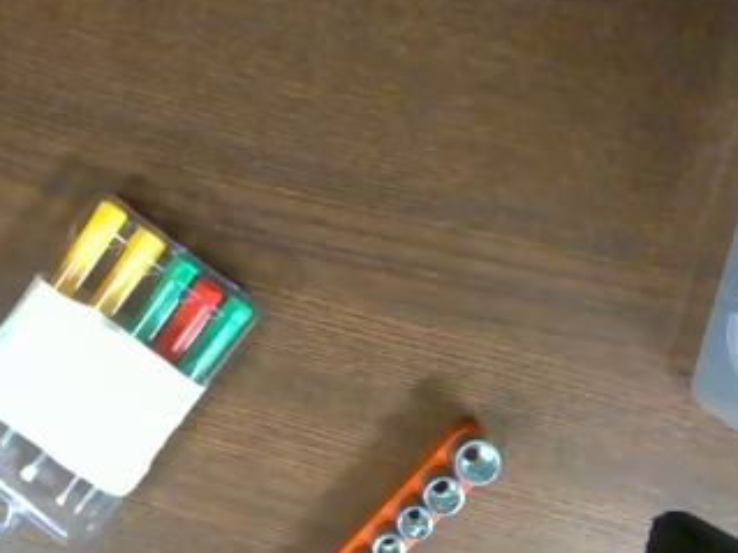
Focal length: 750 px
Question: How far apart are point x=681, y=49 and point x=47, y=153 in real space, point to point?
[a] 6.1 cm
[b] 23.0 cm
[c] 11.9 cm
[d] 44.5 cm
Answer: [b]

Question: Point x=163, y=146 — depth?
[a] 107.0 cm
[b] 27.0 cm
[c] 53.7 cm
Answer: [b]

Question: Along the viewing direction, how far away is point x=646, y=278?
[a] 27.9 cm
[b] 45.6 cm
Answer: [a]

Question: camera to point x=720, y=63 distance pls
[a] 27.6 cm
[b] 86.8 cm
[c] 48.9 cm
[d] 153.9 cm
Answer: [a]

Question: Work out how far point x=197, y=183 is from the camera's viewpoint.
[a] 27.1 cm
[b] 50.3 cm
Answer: [a]

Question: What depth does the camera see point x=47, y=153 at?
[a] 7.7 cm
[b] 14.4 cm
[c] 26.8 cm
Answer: [c]

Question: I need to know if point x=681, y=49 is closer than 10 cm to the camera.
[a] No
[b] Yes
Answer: [a]

